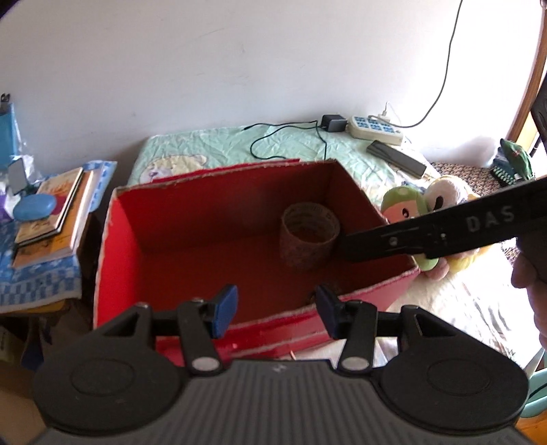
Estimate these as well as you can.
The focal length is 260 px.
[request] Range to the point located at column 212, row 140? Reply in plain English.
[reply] Somewhere near 0.590 metres.
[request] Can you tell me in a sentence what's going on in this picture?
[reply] A black gripper reaches toward an open red box with a roll of brown tape inside, on a cluttered table with a patterned cloth, while someone's hand shows at the right edge.
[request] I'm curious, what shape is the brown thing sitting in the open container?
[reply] It is ring-shaped, like a short hollow cylinder.
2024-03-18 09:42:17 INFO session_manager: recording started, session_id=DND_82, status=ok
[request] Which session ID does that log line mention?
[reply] The session ID in the log line is DND_82.
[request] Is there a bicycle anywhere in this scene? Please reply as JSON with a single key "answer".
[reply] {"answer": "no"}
